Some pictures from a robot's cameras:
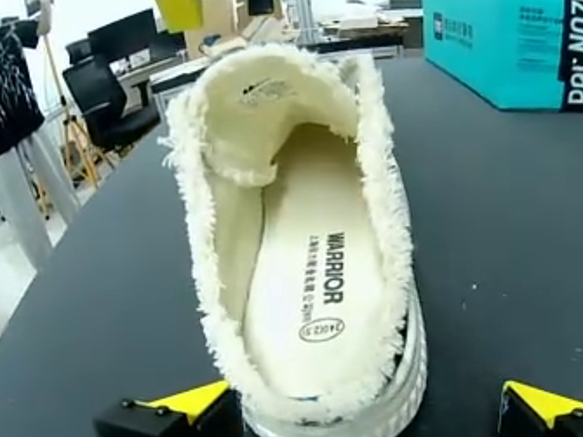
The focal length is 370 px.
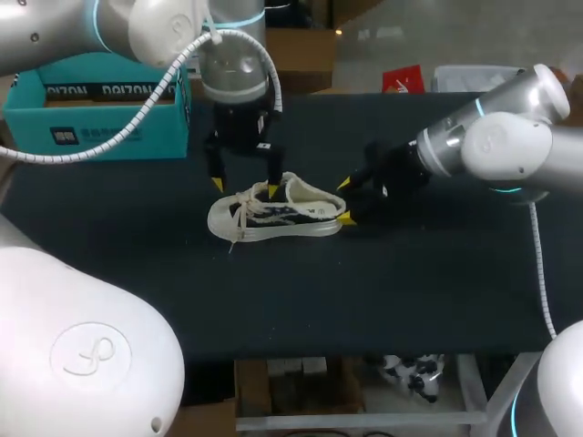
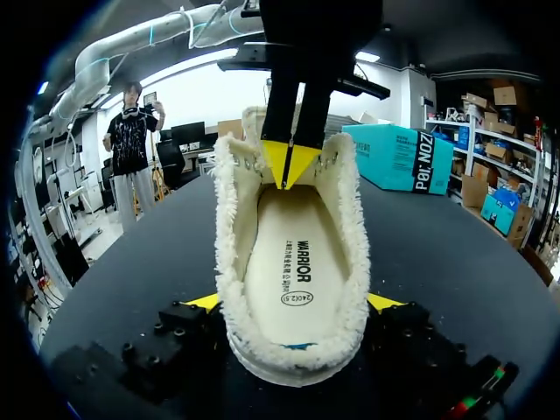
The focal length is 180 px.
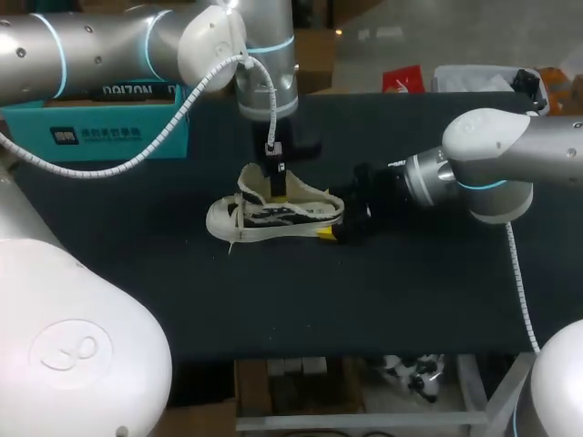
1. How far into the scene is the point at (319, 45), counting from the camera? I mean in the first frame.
Estimated at 48.7 inches.
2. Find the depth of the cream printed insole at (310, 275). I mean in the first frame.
Estimated at 6.5 inches.
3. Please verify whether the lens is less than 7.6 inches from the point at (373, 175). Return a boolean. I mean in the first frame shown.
true
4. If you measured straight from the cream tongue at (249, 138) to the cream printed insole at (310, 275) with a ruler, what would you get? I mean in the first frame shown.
approx 3.0 inches
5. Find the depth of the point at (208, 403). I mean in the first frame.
The camera is 3.5 inches from the point at (208, 403).
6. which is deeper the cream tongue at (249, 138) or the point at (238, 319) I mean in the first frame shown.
The cream tongue at (249, 138) is further away.
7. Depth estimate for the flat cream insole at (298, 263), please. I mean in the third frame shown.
Depth: 4.7 inches.
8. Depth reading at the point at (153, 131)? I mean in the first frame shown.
Estimated at 21.4 inches.
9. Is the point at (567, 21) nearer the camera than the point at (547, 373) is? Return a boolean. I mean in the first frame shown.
false
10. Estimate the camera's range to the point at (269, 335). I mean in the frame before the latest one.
About 2.9 inches from the camera.
